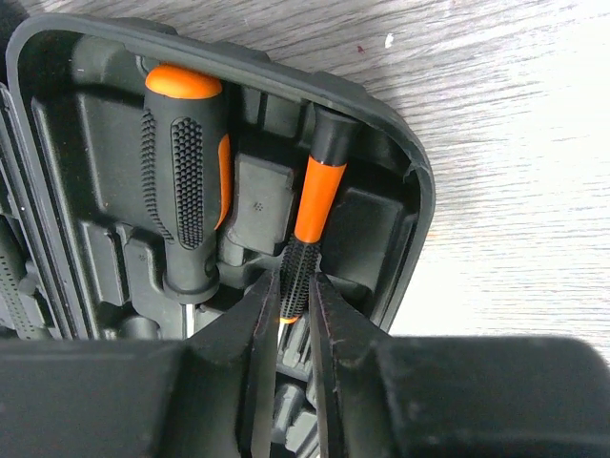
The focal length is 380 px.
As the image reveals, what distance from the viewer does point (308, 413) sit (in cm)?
20.0

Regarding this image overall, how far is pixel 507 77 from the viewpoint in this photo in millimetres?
109

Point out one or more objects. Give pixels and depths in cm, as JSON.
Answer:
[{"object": "thin orange-and-black driver", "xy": [310, 229], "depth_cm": 12.3}, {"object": "thick black-and-orange screwdriver", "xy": [186, 181], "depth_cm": 11.8}]

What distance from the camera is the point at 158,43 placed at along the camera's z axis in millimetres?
100

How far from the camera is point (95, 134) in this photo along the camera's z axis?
14.3 centimetres

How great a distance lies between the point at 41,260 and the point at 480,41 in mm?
197

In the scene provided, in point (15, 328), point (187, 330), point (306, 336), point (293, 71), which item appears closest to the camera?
point (293, 71)

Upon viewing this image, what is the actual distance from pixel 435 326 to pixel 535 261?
0.170ft

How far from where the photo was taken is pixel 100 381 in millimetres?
32

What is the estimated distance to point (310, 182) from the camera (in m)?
0.11

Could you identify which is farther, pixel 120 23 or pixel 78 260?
pixel 78 260

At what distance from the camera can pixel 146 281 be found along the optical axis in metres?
0.17

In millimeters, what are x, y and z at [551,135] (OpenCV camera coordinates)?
(78, -30, 114)

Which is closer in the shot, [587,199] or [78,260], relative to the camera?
[587,199]

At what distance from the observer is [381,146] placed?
0.12 m

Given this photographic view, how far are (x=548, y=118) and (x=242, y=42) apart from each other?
0.10 metres

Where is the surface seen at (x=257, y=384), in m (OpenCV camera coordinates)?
(-0.008, 0.029, 0.071)

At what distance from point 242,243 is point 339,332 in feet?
0.22
